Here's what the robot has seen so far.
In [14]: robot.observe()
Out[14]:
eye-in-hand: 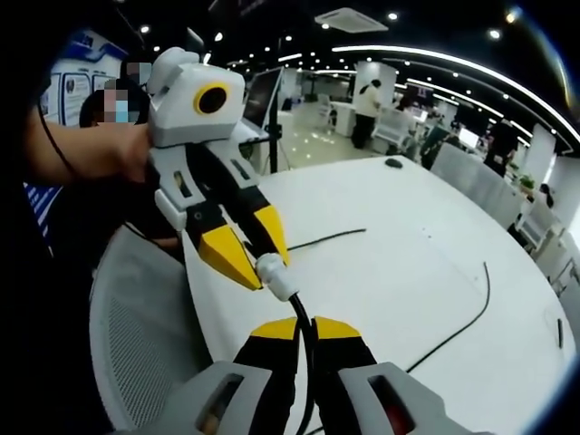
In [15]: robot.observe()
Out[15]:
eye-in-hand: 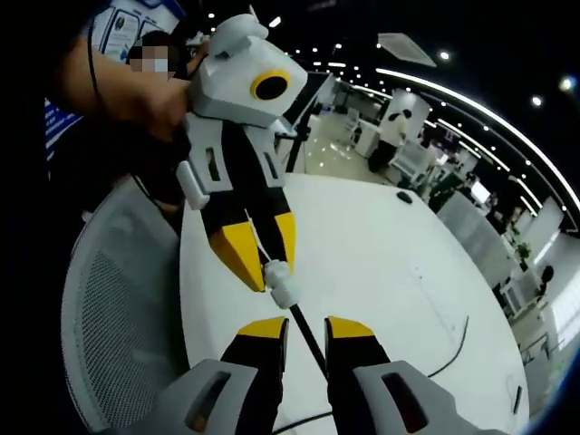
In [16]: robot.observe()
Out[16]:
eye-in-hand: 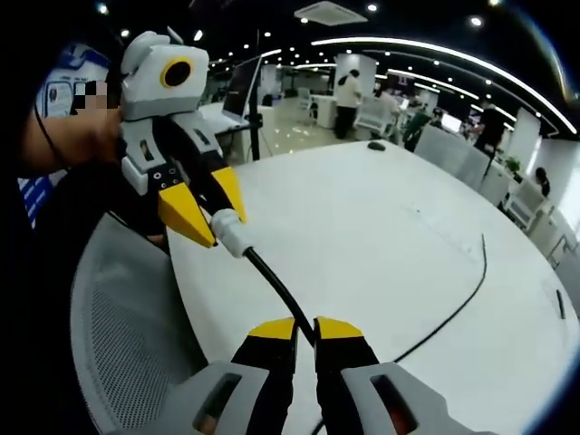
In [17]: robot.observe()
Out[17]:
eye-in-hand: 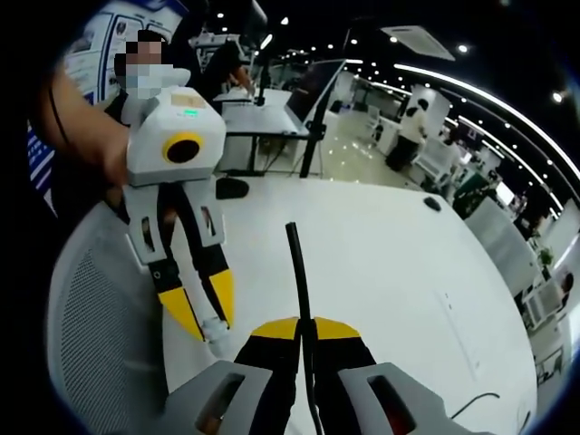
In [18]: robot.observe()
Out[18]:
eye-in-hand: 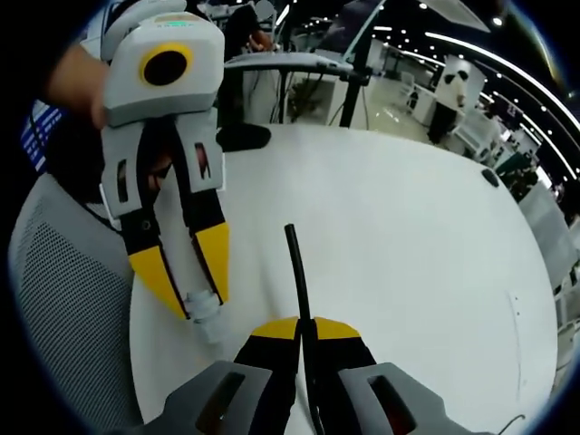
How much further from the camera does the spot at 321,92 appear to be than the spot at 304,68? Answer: 138.8 cm
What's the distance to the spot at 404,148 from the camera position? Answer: 38.3 cm
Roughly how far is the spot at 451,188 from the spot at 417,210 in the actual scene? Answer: 17.5 cm
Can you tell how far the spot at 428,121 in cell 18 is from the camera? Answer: 282.2 cm
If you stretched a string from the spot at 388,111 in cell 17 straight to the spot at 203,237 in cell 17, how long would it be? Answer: 610.0 cm
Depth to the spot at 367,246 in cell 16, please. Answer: 37.8 cm
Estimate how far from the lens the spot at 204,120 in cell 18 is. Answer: 10.6 cm
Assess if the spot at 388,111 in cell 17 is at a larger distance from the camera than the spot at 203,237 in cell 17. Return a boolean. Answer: true
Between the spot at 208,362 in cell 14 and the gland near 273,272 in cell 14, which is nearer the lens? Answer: the gland near 273,272 in cell 14
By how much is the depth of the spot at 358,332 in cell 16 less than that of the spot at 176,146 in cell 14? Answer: 4.7 cm
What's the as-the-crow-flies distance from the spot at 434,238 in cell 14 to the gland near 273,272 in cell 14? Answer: 54.4 cm
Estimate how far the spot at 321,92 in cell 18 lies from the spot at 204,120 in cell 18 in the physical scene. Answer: 207.3 cm
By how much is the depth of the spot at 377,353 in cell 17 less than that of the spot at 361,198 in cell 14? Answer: 34.0 cm
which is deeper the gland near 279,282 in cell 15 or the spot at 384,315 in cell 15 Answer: the spot at 384,315 in cell 15
